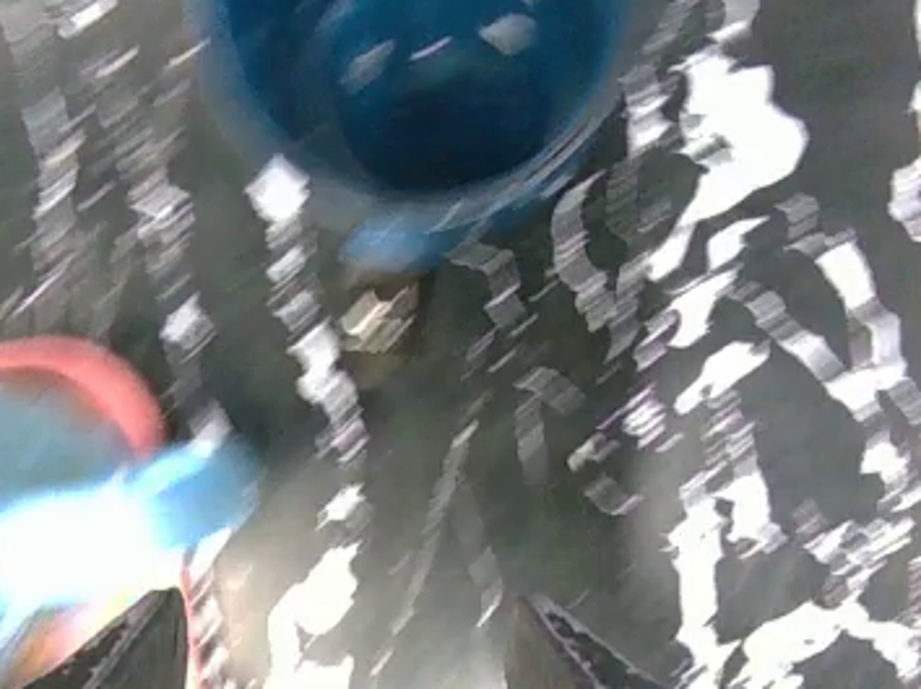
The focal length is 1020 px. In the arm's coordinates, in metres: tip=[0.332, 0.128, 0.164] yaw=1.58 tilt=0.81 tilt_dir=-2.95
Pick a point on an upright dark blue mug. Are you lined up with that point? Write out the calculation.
Upright dark blue mug: pixel (412, 29)
Spot straight below the gripper: (450, 510)
Offset right in the picture ≈ -0.008 m
Offset up in the picture ≈ 0.131 m
Picture right, in the arm's axes = (cos(yaw), sin(yaw)) = (cos(1.58), sin(1.58)) = (-0.009, 1.000)
Picture up, in the arm's axes = (-sin(yaw), cos(yaw)) = (-1.000, -0.009)
Move = offset right · picture right + offset up · picture up = -0.008 · (-0.009, 1.000) + 0.131 · (-1.000, -0.009) = (-0.131, -0.009) m
New position = tip + move = (0.332, 0.128) + (-0.131, -0.009) = (0.201, 0.119) m
Length of the move = √((-0.131)² + (-0.009)²) = 0.131 m
Lined up (within 0.02 m)? 0.131 ≥ 0.02, so no
